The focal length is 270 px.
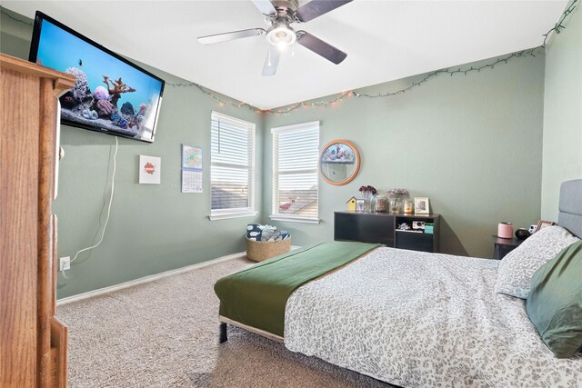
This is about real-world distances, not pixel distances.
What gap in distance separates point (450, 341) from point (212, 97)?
12.6 feet

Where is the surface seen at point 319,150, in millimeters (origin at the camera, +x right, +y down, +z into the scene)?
(447, -681, 4219)

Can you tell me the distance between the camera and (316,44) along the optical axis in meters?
2.29

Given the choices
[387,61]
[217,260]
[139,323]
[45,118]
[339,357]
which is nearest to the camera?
[45,118]

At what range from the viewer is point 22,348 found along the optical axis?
1.71 ft

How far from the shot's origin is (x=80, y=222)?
2619 mm

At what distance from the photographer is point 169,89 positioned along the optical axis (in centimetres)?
333

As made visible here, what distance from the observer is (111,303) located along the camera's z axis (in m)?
2.48

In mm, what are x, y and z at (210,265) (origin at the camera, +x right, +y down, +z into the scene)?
(-1113, 993, 3740)

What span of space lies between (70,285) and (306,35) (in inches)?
122

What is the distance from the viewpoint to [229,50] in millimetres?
2814

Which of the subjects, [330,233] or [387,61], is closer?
[387,61]

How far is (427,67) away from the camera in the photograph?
3219mm

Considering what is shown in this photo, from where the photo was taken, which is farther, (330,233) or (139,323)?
(330,233)

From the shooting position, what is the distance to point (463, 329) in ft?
3.63

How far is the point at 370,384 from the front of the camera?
1452 millimetres

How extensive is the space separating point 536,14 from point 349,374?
3.12 meters

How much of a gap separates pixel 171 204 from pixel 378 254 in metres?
2.52

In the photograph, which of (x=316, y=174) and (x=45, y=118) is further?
(x=316, y=174)

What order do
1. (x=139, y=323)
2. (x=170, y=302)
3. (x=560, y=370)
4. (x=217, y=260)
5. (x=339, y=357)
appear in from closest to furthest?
1. (x=560, y=370)
2. (x=339, y=357)
3. (x=139, y=323)
4. (x=170, y=302)
5. (x=217, y=260)

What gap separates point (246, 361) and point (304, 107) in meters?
3.67

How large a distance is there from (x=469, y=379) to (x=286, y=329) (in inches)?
33.1

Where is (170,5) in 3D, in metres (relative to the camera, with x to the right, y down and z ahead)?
(-0.96, -1.50, 2.16)
